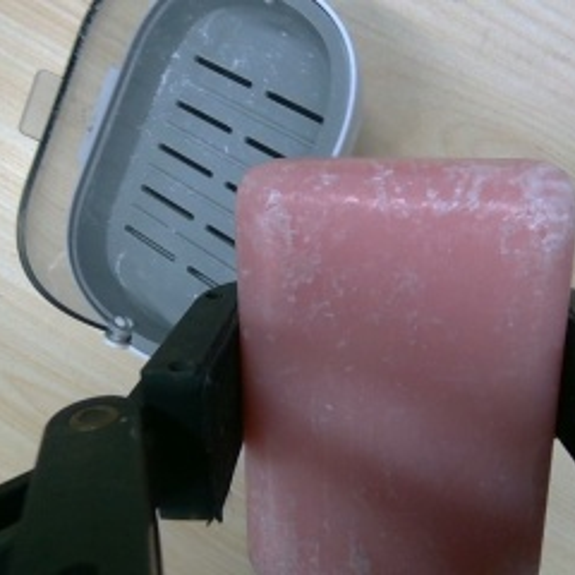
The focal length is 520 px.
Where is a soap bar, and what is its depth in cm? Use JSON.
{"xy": [403, 255], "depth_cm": 6.8}
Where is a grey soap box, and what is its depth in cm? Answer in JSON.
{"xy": [207, 89], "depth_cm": 17.9}
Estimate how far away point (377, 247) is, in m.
0.068
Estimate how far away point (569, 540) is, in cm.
22.7
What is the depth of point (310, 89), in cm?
16.5
